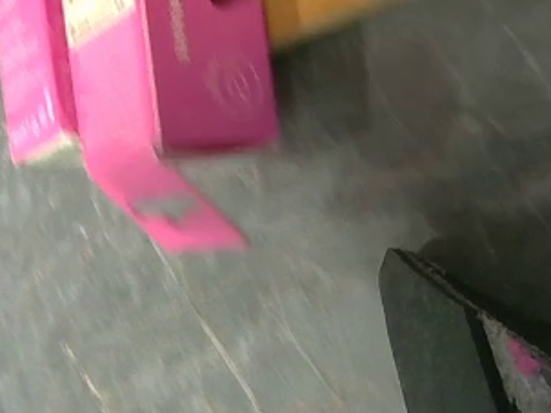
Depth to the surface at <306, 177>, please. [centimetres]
Around 17.6 cm.

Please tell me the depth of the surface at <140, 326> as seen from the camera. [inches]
Estimated at 9.7 in.

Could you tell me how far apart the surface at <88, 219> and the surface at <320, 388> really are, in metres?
~0.128 m

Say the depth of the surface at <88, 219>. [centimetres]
That's 26.9 cm.

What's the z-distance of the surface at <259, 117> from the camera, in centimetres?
Roughly 15.5 cm from the viewpoint.

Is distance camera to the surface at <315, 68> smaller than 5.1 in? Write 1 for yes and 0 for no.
0

